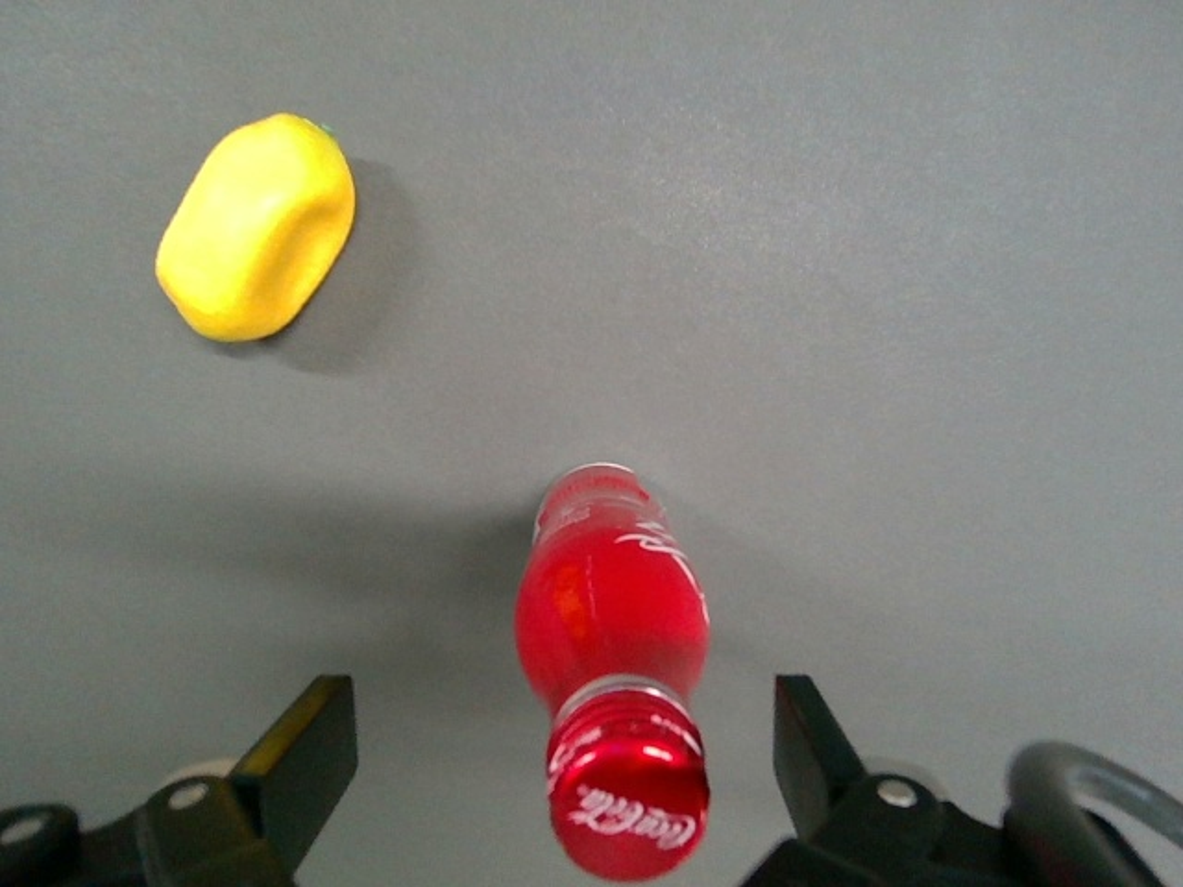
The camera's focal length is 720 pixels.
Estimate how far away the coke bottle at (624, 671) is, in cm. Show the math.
Physical span ~ 3.8 cm
Endpoints: (526, 673), (701, 671)
Span in pixels = sqrt((701 - 526)**2 + (673 - 671)**2) = 175 px
Depth = focal length * physical span / span in pixels = 720 * 3.8 / 175 = 15.6 cm
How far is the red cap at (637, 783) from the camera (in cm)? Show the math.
Physical span ~ 2.5 cm
Endpoints: (549, 791), (705, 777)
Span in pixels = sqrt((705 - 549)**2 + (791 - 777)**2) = 157 px
Depth = focal length * physical span / span in pixels = 720 * 2.5 / 157 = 11.5 cm
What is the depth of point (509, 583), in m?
0.293
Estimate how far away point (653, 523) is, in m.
0.201
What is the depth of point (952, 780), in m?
0.319
